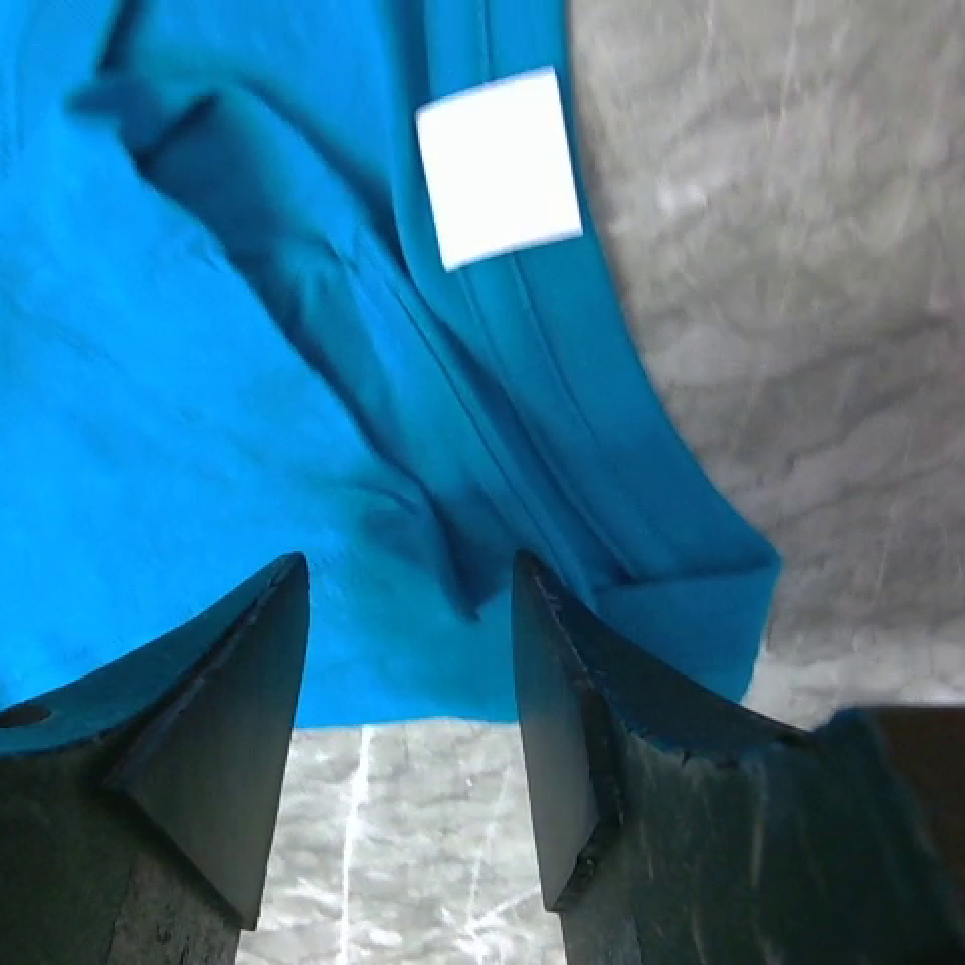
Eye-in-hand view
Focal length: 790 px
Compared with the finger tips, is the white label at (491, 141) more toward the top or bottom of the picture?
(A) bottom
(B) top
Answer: B
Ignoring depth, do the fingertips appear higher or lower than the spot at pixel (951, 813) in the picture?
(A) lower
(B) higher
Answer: B
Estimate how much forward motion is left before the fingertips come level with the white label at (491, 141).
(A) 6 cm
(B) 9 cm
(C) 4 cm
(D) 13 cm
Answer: C
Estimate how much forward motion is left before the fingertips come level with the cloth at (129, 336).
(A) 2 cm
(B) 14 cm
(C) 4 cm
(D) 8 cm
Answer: C
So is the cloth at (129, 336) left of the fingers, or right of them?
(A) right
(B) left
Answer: B
